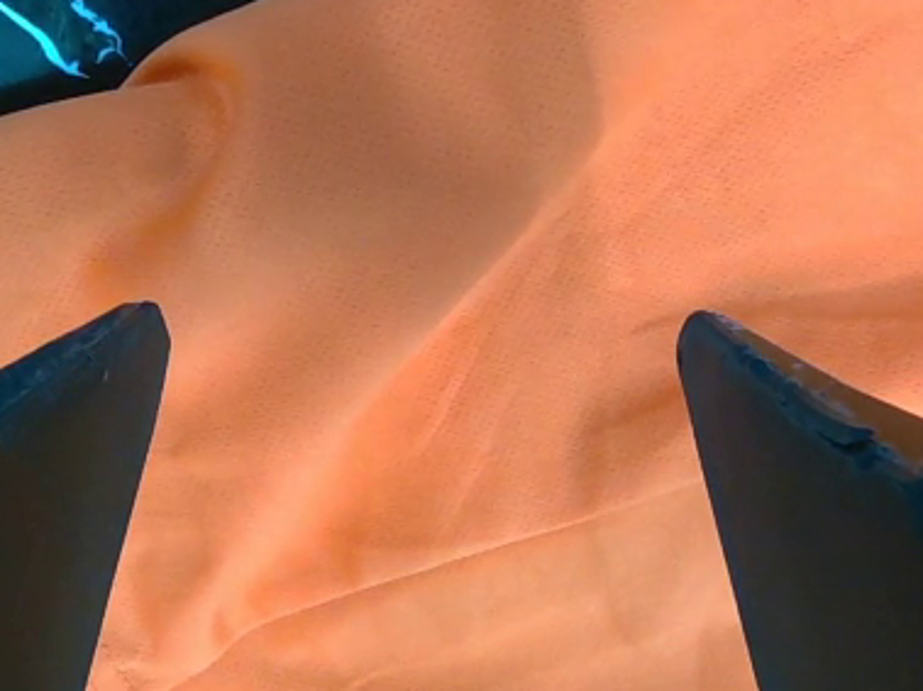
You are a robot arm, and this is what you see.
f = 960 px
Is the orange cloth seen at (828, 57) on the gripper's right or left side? Right.
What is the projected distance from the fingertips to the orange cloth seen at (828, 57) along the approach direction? 5.6 centimetres.
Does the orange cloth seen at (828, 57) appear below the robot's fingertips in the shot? No.
